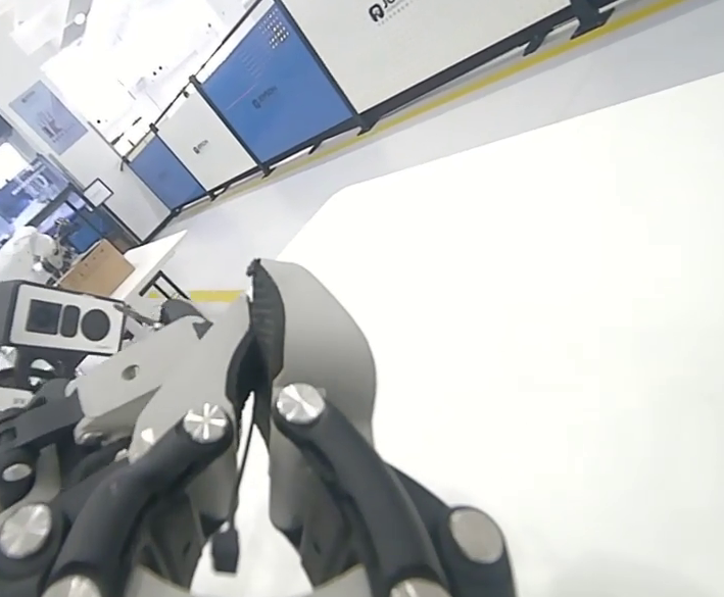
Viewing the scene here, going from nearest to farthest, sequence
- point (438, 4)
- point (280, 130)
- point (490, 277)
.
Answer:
1. point (490, 277)
2. point (438, 4)
3. point (280, 130)

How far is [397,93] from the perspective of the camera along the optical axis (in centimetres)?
272.4

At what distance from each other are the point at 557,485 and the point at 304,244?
488mm

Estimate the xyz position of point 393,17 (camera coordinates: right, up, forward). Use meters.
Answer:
(0.135, 1.446, 2.381)

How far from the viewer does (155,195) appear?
4360 mm

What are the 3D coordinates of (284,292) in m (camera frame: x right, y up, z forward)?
(-0.020, 0.002, 0.108)

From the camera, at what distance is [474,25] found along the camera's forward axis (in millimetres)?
2273

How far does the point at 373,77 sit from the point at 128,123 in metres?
3.538

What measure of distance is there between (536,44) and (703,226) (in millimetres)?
2389

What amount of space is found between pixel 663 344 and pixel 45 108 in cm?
441.9

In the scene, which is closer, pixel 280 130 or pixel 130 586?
pixel 130 586

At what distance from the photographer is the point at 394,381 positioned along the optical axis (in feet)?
1.155

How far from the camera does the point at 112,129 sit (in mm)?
4762

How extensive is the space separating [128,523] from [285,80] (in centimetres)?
332.1

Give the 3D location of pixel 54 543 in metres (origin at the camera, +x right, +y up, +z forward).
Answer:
(-0.048, -0.038, 0.063)

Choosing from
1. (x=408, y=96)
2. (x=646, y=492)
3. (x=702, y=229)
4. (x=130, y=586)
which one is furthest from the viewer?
(x=408, y=96)

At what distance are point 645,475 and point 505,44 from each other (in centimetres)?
249.6

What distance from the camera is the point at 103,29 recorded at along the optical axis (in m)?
4.583

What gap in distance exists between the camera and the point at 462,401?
1.002 feet

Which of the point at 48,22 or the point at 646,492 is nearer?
the point at 646,492

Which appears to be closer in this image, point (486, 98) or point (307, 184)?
point (486, 98)

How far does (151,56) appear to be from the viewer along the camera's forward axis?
488.6 cm

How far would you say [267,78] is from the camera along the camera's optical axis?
9.979ft
